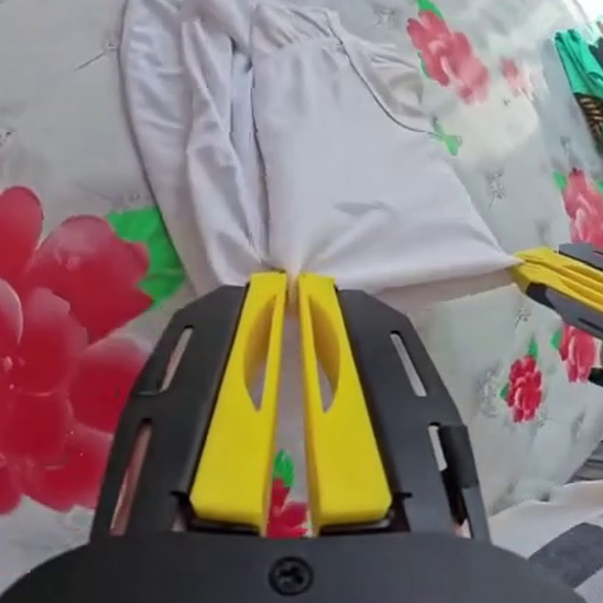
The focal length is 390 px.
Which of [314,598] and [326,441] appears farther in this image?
[326,441]

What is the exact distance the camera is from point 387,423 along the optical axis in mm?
77

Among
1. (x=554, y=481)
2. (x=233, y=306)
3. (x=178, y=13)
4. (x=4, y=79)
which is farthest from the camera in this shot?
(x=554, y=481)

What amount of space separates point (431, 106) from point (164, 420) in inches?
15.36

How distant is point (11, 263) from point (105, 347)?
72 mm

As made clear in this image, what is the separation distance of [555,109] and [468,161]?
33.0 cm

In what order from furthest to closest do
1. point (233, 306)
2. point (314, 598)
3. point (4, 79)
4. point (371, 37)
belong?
point (371, 37) → point (4, 79) → point (233, 306) → point (314, 598)

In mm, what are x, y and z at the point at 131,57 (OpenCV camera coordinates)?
(-116, -164, 215)

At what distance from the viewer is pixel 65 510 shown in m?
0.178

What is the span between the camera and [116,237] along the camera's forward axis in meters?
0.206

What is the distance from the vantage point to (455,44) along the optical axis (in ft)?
1.274

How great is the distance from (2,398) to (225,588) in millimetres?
195

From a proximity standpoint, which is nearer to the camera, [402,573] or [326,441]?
[402,573]

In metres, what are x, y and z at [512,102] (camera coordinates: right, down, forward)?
(0.287, -0.264, 0.434)

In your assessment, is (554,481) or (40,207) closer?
(40,207)

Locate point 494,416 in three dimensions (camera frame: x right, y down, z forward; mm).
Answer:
(187, 113, 341)

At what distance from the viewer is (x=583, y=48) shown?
528 mm

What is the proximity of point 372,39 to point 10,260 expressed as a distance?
0.369m

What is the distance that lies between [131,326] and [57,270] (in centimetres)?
5.3

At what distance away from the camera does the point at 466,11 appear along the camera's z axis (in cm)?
41.8

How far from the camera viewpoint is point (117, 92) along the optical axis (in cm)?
21.2

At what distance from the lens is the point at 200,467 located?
0.224ft

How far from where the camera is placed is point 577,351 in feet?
1.435
